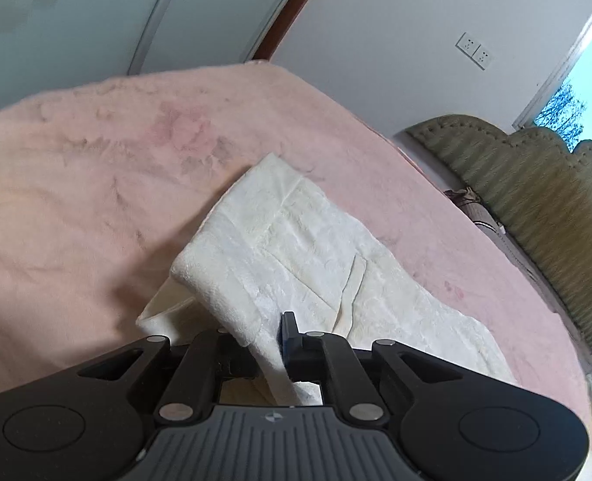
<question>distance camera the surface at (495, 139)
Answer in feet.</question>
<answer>It's about 4.1 feet away.</answer>
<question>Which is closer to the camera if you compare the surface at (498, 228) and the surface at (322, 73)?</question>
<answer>That would be the surface at (498, 228).</answer>
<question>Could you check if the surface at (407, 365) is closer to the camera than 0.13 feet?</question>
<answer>No</answer>
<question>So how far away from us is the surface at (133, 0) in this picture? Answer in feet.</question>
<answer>It's roughly 1.7 feet from the lens.</answer>
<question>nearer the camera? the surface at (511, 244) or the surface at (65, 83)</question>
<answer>The surface at (65, 83), by the look of it.</answer>
